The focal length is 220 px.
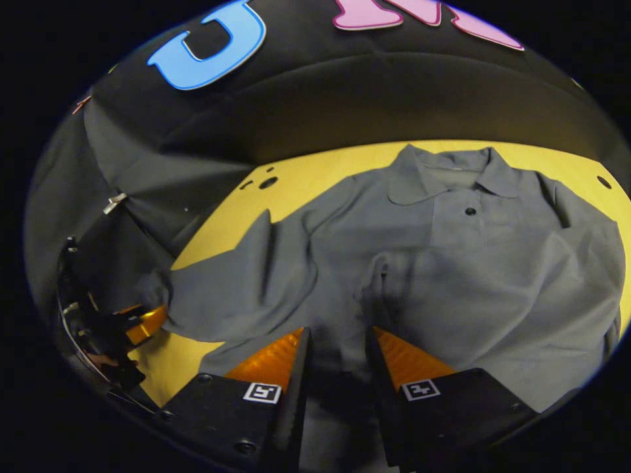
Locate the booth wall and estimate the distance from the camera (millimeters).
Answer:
(317, 112), 374 millimeters

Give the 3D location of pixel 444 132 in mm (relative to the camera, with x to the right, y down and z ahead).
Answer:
(267, -256, 335)

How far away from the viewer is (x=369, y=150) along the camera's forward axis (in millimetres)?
426

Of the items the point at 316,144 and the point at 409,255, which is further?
the point at 316,144

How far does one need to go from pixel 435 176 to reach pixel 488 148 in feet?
0.505

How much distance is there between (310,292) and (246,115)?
0.434 meters

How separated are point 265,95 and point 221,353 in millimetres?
510

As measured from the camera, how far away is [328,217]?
30.6 cm

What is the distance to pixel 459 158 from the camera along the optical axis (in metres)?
0.275

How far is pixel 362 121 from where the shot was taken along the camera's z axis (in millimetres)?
374

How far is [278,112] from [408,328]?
0.486 meters

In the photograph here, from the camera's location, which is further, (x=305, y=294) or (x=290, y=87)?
(x=290, y=87)

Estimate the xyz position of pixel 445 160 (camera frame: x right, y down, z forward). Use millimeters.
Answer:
(214, -147, 282)

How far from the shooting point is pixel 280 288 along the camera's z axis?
230 mm

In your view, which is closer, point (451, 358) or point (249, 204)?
point (451, 358)

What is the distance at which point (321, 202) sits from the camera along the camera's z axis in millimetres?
329

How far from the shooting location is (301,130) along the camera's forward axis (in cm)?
43.0

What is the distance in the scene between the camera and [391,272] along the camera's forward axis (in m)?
0.197

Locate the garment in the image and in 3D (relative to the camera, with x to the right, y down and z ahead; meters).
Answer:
(435, 276), at (0.112, 0.042, 0.172)
